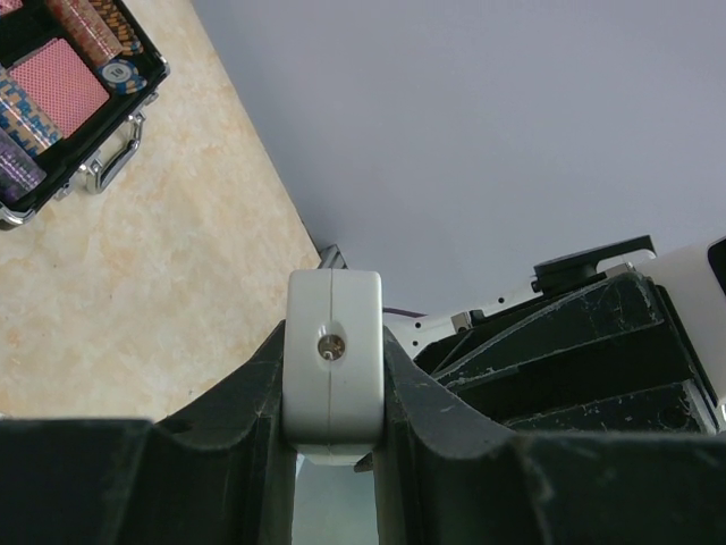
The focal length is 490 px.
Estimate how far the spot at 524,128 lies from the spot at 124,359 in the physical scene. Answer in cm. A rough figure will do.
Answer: 64 centimetres
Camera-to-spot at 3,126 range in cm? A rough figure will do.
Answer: 35 centimetres
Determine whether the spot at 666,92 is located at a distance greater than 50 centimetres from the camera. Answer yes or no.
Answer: yes
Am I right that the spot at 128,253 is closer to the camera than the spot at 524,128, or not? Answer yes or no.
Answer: yes
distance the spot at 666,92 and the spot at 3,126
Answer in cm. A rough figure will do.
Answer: 79 centimetres
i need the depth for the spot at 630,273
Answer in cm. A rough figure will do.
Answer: 19 centimetres
